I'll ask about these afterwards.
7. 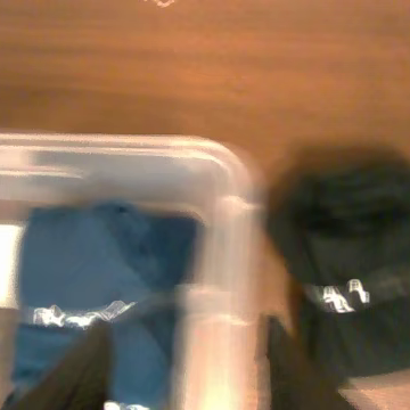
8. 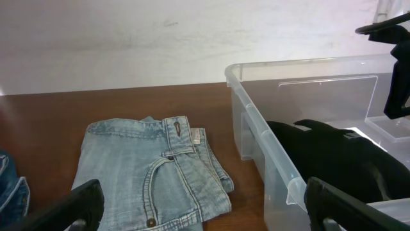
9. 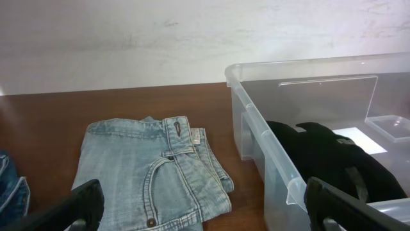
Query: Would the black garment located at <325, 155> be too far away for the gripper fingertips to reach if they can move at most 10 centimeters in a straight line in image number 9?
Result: yes
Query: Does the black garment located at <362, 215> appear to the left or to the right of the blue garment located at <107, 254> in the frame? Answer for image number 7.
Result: right
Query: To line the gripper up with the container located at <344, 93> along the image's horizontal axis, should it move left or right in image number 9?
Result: right
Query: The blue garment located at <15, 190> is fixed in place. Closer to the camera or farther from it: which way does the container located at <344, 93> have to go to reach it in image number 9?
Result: closer
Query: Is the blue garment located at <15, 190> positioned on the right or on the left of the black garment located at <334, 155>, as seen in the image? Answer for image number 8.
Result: left
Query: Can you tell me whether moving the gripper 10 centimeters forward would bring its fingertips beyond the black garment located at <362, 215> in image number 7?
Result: no
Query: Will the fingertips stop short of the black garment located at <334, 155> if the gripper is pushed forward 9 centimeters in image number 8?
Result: yes
